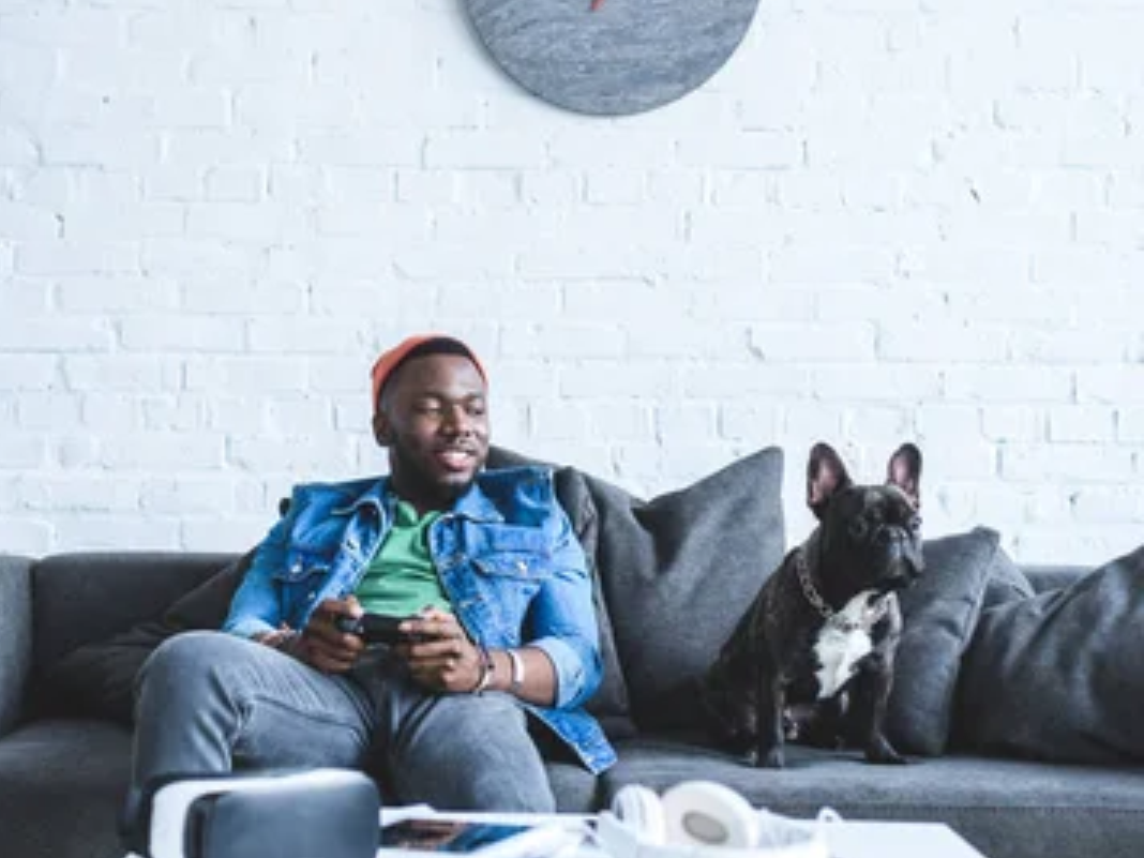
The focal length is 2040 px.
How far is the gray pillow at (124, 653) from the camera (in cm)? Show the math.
Opposite edges: (42, 692), (239, 582)
Actual size ≈ 35.4 cm
Size in the image = √((239 − 42)² + (692 − 582)²) = 226 px
Distance from the camera = focal length × actual size ÷ size in the image = 2040 × 35.4 ÷ 226 = 319.5 cm
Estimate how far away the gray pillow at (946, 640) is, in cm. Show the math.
Opposite edges: (972, 529), (905, 755)
Actual size ≈ 35.3 cm
Size in the image = √((972 − 905)² + (755 − 529)²) = 236 px
Distance from the camera = focal length × actual size ÷ size in the image = 2040 × 35.3 ÷ 236 = 305.1 cm
